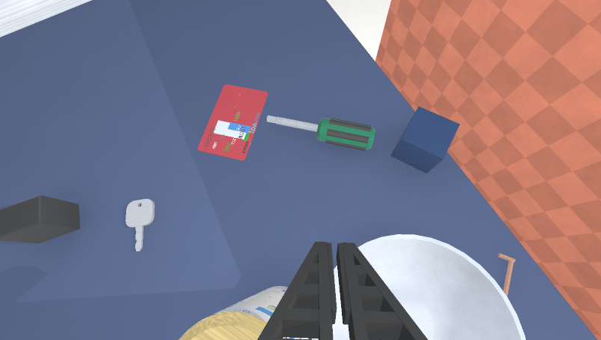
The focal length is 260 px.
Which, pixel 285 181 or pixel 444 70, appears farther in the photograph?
pixel 444 70

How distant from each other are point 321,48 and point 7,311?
0.404 metres

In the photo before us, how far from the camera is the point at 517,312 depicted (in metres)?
0.204

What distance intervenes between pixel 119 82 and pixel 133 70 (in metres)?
0.022

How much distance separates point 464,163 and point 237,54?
64.2 cm

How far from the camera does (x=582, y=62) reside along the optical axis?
0.363 m

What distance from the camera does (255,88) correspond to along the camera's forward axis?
0.299 m

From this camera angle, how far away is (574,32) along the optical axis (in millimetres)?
357

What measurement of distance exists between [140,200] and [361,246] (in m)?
0.217

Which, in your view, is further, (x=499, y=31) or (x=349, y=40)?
(x=499, y=31)

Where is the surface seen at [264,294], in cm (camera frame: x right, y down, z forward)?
(-2.2, 7.8, 16.0)

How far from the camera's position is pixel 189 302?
0.744 ft

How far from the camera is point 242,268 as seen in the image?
0.765 feet

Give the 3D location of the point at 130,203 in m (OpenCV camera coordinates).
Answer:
(-0.168, 0.033, 0.260)

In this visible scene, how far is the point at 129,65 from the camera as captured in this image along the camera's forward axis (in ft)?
1.067

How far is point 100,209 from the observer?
263 mm

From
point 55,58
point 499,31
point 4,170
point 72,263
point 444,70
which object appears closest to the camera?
point 72,263
